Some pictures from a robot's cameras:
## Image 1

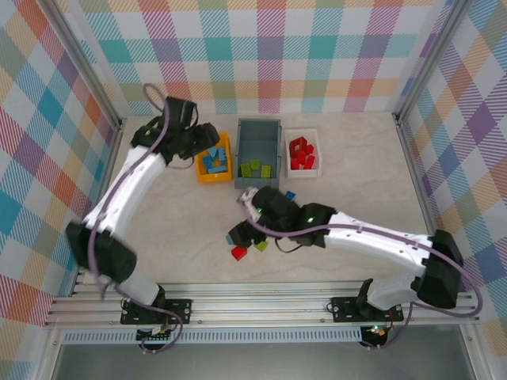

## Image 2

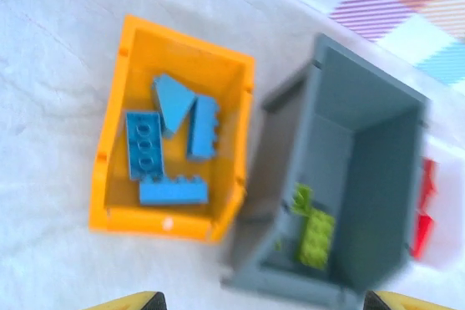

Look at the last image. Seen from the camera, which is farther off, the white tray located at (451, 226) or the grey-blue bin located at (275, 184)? The white tray, I'd say.
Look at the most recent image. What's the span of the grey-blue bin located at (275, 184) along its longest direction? I'd guess 25.3 centimeters.
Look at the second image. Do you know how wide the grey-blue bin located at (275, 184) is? Best guess: 17.9 centimeters.
